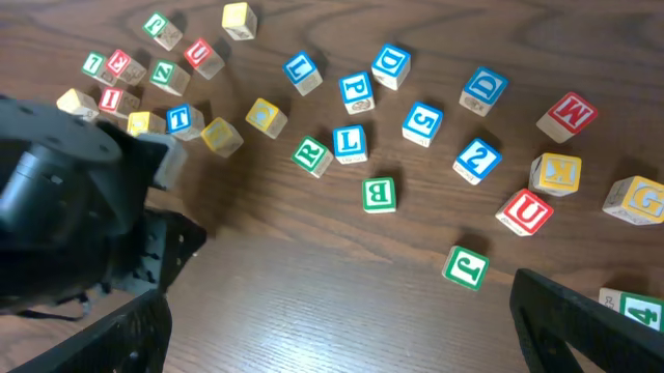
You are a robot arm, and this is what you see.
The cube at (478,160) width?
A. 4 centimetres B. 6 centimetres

A

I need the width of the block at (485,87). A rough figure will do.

3 centimetres.

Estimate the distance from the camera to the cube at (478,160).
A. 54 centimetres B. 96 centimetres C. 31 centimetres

C

